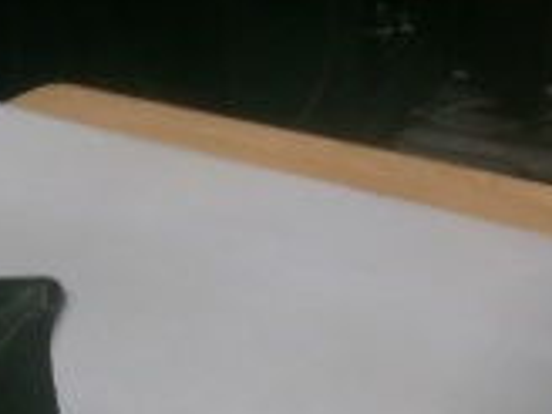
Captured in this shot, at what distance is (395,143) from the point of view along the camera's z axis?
1933mm

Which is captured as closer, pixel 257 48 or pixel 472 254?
pixel 472 254

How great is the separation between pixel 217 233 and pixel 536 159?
62.64 inches

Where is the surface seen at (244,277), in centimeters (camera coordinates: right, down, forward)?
(-1.7, 3.8, 38.6)

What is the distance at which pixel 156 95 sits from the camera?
170.1 centimetres

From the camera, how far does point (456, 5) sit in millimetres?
2044

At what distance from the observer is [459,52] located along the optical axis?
2.104m

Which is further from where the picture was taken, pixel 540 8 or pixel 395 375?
pixel 540 8

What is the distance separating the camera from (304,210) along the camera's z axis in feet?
1.453

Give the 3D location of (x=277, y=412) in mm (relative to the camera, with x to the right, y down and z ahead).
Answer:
(1, 86, 299)

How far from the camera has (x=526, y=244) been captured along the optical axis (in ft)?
1.307

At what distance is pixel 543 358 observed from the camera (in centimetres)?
31.8

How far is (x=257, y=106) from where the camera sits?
1663 mm

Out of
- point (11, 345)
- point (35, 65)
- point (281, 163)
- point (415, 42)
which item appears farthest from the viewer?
point (415, 42)

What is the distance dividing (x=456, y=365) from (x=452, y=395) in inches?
0.77

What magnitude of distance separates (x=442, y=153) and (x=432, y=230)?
4.905 feet

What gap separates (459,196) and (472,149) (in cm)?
145.0

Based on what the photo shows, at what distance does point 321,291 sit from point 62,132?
28.2 centimetres

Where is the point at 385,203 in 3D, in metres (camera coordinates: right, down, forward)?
(0.066, -0.001, 0.446)

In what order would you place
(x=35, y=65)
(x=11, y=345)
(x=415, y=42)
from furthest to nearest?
(x=415, y=42) > (x=35, y=65) > (x=11, y=345)

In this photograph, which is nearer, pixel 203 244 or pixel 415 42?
pixel 203 244

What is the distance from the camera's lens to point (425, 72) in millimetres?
2059

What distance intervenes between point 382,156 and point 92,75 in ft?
4.012
